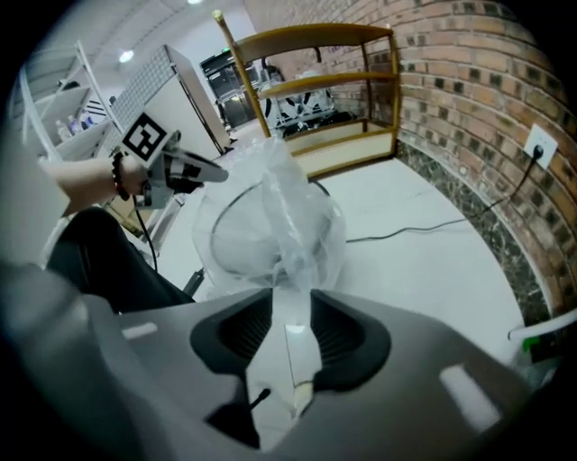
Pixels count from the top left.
### Is the point at x=387, y=195 nearer the camera than the point at x=186, y=124 is? Reply YES or NO.
YES

### Tell me how far into the scene the point at x=358, y=223 sits, measured from the camera. Use cm. Round it. Leave out the unit.
47

### Find which of the point at x=381, y=251 and the point at x=188, y=117 lies farther from the camera.
point at x=188, y=117

